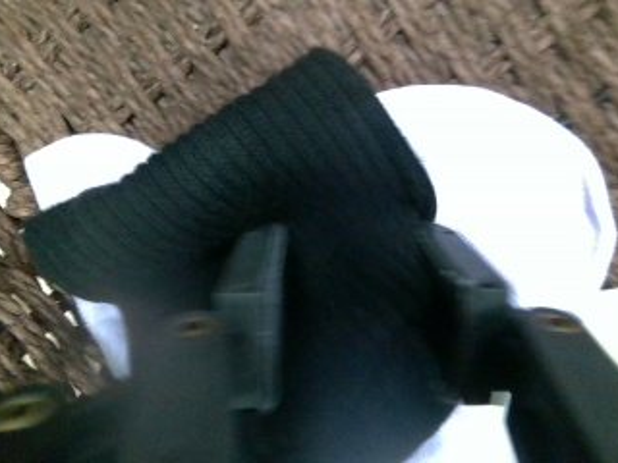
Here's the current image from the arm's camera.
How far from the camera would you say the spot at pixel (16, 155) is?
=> Looks like 0.118 m.
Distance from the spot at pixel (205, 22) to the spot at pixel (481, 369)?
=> It comes to 0.103 m.
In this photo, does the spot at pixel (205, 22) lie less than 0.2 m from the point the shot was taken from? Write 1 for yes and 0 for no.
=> 1
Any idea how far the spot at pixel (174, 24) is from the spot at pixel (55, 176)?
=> Estimated: 0.054 m.
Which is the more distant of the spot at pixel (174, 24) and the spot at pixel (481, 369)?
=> The spot at pixel (174, 24), I'd say.
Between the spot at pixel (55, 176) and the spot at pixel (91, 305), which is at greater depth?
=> Looks like the spot at pixel (55, 176).
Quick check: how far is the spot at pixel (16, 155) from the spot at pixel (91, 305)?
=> roughly 0.057 m
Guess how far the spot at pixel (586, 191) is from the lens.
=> Maybe 0.109 m.
